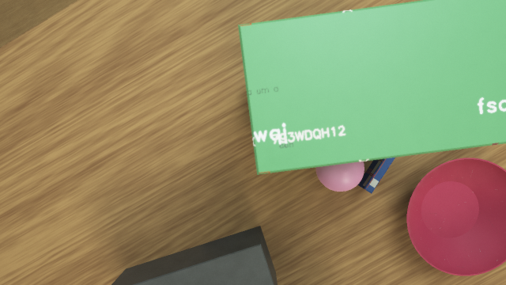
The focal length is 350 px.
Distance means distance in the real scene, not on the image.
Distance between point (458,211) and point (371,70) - 24.5 cm
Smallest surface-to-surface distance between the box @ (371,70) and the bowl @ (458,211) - 4.4 cm
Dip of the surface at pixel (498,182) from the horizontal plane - 49 deg
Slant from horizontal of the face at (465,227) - 1 deg
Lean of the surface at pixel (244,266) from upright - 90 deg
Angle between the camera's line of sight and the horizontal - 87 deg
